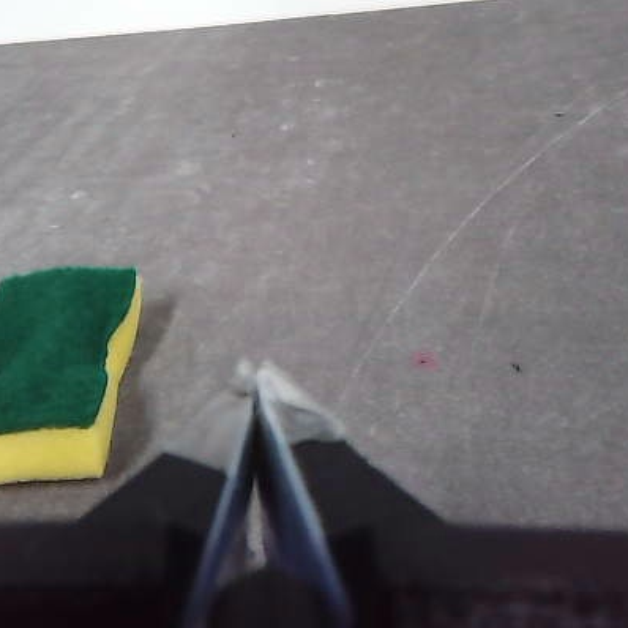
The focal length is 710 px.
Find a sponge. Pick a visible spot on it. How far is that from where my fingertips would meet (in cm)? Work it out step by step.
Where the fingertips would meet: pixel (256, 386), depth ≈ 13.4 cm
Sponge: pixel (32, 420), depth ≈ 26.1 cm
Forward = object depth − fingertip depth = 26.1 − 13.4 = 12.7 cm
Right of the fingertips ≈ -8.2 cm
Down from the fingertips ≈ 3.7 cm
Distance = √(forward² + right² + down²) = √(12.7² + (-8.2)² + 3.7²) = 15.6 cm
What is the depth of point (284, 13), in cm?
76.2
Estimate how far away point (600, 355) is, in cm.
29.3
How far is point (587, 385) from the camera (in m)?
0.280
